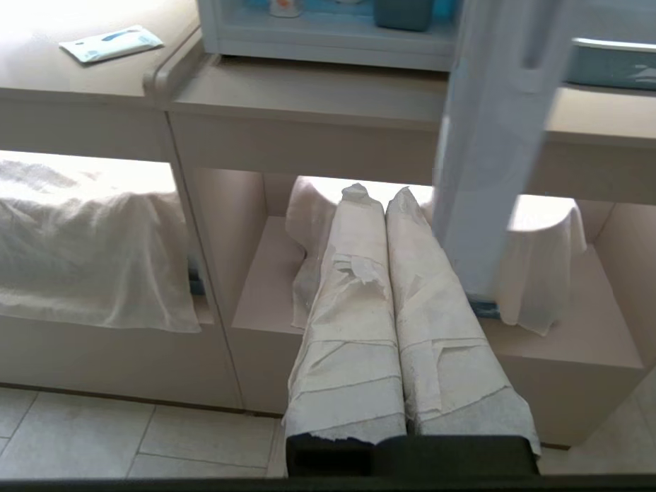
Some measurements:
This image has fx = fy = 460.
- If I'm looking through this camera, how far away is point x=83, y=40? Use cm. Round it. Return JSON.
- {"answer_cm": 69}
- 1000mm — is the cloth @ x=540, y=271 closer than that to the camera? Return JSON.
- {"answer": true}
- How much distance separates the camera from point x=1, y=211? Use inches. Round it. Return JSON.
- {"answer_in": 37}
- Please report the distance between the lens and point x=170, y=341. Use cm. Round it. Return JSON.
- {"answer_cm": 99}
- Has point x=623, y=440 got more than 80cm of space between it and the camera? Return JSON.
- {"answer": true}
